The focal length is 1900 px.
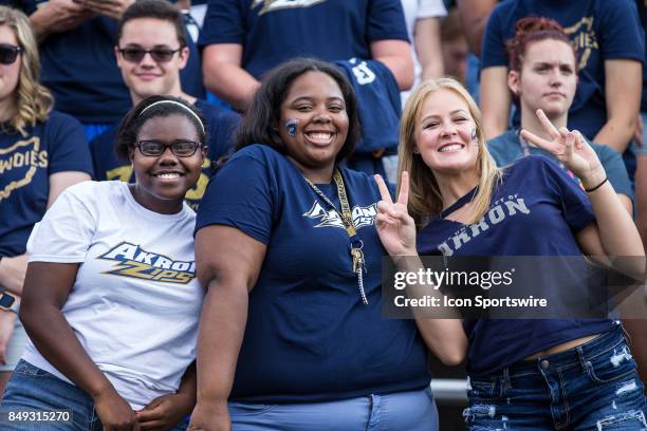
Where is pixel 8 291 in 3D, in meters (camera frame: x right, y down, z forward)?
(-1.36, 0.33, 8.22)

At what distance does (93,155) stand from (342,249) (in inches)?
111

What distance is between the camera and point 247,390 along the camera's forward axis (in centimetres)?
637

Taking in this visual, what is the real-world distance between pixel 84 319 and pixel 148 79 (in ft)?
7.99

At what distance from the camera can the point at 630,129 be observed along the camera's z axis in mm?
9336

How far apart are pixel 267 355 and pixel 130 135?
1297mm

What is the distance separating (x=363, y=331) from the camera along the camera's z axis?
646 centimetres

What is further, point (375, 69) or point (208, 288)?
point (375, 69)

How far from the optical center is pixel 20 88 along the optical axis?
891 cm

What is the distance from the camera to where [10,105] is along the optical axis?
353 inches

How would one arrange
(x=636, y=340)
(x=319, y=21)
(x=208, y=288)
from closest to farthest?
(x=208, y=288) → (x=636, y=340) → (x=319, y=21)

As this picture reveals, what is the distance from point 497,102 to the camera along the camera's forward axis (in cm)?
968

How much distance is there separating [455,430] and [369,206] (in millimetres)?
2060

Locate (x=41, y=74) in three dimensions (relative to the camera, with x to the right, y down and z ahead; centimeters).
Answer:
(-147, -73, 986)

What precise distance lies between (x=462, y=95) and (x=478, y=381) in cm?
116

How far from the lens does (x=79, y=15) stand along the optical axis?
9844 millimetres

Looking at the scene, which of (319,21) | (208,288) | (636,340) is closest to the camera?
(208,288)

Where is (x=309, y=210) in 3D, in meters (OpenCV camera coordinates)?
(-0.05, -0.02, 6.62)

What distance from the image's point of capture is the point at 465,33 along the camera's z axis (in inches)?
442

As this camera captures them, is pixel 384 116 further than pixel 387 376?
Yes

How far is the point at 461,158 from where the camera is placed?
6980mm

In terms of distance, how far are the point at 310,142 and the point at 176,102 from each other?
632mm

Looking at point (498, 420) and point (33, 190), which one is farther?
point (33, 190)
